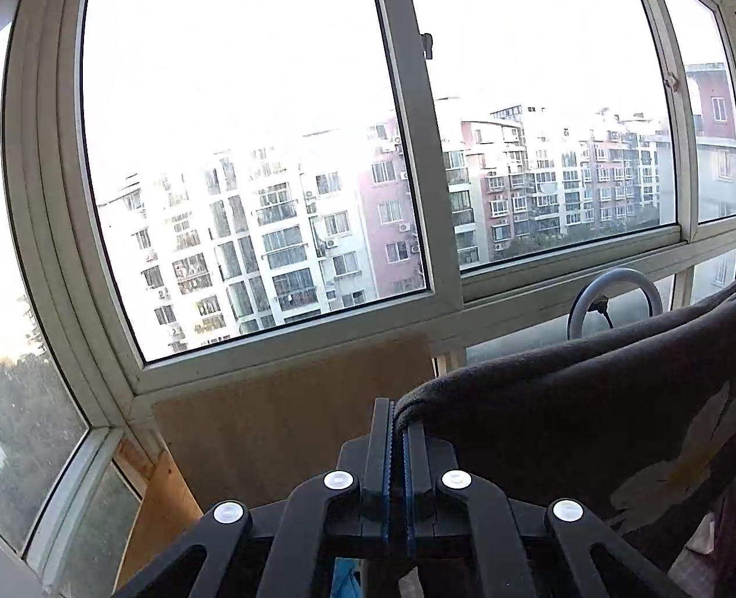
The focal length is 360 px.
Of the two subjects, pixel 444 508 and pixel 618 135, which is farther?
pixel 618 135

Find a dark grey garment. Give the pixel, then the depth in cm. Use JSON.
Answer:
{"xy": [636, 403], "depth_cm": 11.3}

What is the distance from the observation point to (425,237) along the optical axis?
2.075 feet

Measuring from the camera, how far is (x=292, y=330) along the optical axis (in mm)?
602

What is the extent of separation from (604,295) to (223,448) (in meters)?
0.850

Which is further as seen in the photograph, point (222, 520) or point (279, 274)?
point (279, 274)

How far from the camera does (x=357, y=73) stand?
564 millimetres

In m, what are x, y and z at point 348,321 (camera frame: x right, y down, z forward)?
(-0.034, 0.039, 0.608)

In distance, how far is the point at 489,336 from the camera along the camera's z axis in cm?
64.6

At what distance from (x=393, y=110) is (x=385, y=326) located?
395 millimetres

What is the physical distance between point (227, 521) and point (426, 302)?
57.2cm

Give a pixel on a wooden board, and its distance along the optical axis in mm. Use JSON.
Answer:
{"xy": [288, 415], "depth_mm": 601}

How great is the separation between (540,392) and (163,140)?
725 millimetres

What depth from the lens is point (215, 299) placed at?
63.9 centimetres

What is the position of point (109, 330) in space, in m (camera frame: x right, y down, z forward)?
(-0.510, 0.054, 0.560)

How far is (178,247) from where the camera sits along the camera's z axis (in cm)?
60.6

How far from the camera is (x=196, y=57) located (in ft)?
1.703

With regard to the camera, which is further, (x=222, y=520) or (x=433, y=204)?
(x=433, y=204)

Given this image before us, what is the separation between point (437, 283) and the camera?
65.1cm

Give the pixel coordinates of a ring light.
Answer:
[613, 305]
